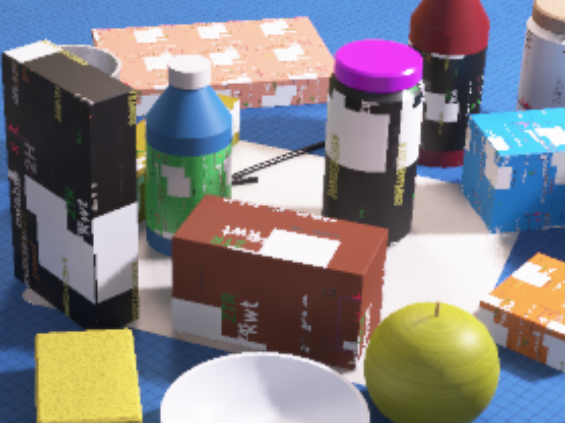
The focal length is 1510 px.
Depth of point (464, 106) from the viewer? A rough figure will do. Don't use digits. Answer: one hundred twenty-one centimetres
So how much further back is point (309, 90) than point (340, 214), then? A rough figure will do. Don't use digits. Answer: twenty-two centimetres
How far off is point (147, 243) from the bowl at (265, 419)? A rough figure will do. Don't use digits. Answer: twenty-three centimetres
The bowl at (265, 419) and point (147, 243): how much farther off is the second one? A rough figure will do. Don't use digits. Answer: nineteen centimetres
